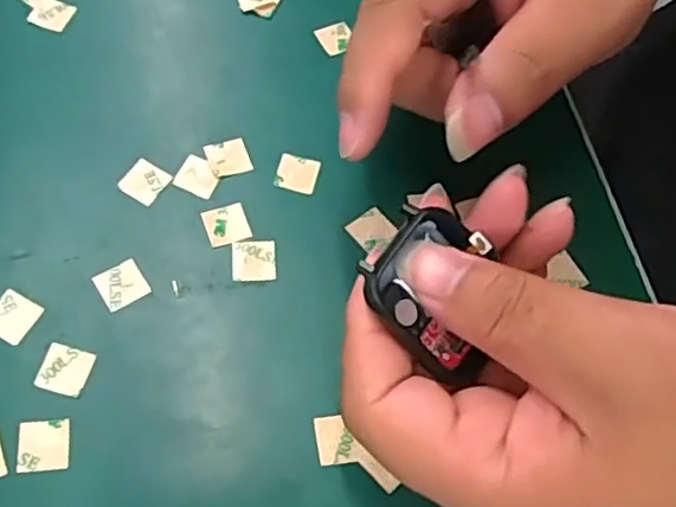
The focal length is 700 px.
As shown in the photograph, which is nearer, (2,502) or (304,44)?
(2,502)

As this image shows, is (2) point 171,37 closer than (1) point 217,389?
No

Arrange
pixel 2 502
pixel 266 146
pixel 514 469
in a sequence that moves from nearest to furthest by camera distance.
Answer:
pixel 514 469 < pixel 2 502 < pixel 266 146

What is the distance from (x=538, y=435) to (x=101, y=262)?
0.156 metres

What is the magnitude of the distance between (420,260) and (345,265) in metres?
0.065

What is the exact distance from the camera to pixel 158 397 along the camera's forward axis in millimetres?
226

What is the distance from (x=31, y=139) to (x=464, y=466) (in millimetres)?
200

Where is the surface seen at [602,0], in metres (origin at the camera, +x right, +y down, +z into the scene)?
(0.079, -0.075, 0.214)

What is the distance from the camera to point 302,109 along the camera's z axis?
0.928 ft

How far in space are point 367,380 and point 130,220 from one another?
116 mm

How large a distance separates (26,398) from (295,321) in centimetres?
9.1

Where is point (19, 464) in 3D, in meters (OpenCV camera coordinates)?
(-0.098, 0.065, 0.211)

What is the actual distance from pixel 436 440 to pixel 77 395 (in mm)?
118

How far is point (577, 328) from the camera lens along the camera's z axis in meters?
0.168

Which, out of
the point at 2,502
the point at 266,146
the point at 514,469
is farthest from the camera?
the point at 266,146

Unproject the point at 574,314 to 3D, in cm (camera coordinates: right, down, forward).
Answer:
(5.6, 1.5, 17.1)

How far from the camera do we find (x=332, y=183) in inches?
10.58

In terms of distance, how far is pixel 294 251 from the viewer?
0.254 metres

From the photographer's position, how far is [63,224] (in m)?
0.250

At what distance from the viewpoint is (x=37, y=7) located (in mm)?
290

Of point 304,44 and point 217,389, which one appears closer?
point 217,389

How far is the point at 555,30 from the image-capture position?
0.207 m

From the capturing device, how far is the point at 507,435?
0.569ft
